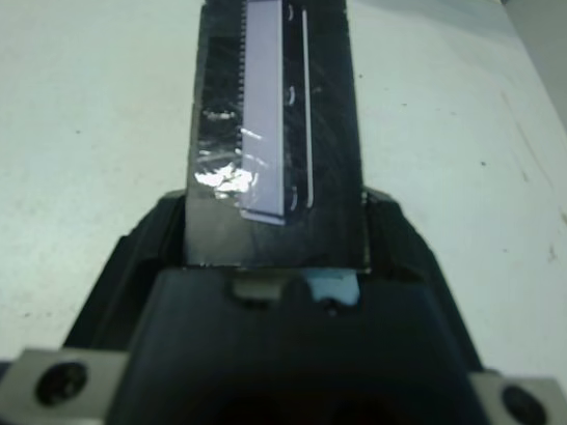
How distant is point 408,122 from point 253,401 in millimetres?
218

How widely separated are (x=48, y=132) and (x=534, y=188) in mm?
310

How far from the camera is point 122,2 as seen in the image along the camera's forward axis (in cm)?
17.7

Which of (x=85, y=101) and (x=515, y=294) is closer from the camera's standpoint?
(x=85, y=101)

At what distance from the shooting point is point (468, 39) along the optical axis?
0.31 metres

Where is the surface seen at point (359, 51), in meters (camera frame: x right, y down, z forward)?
(0.057, -0.122, 0.236)

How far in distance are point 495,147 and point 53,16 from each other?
0.986 ft

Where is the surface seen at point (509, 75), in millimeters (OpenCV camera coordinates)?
(218, -133, 302)

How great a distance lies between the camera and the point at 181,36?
0.598 feet

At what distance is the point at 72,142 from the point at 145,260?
0.306 ft

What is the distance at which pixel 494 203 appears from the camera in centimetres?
21.2

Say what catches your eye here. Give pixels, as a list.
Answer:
- lid (272, 126)

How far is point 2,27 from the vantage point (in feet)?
0.47

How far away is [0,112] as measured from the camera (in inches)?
5.01

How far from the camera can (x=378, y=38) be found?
9.94 inches

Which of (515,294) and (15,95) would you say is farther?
(515,294)

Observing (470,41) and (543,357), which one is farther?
(470,41)

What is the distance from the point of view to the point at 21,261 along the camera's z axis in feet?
0.36
